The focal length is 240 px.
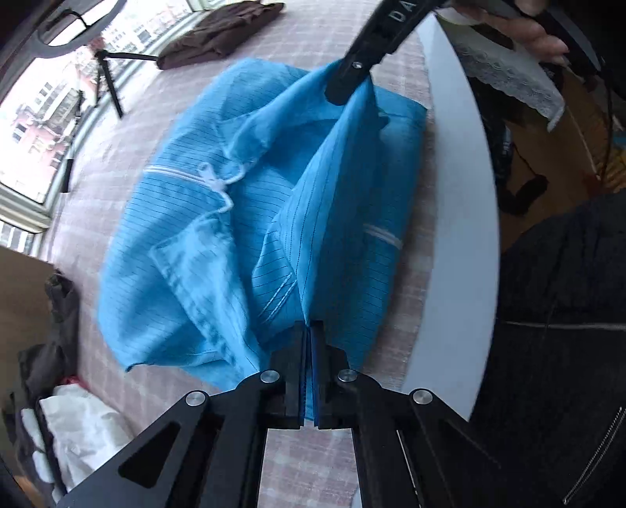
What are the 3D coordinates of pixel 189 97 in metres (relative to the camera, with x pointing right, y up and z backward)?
(-0.181, 0.256, -0.266)

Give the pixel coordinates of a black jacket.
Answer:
(567, 351)

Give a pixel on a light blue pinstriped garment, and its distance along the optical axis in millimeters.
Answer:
(188, 219), 156 millimeters

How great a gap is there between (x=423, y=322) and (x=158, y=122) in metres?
0.424

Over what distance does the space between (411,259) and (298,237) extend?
0.113 metres

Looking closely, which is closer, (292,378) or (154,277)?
(292,378)

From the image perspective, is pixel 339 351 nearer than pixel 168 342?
Yes

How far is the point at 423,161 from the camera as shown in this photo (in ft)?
0.648

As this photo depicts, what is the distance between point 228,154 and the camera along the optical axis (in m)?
0.160

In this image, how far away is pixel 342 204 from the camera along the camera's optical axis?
12.1 centimetres

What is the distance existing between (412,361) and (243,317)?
132 millimetres

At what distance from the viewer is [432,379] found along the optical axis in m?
0.160

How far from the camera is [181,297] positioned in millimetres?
145

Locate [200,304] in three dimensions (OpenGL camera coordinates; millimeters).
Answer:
(-70, -25, -142)

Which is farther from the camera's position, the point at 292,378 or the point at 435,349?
the point at 435,349

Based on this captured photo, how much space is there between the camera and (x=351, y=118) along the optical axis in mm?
110

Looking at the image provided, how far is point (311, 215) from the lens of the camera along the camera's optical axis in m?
0.110

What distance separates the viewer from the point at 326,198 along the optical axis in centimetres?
11.1

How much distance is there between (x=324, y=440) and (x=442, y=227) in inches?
8.18
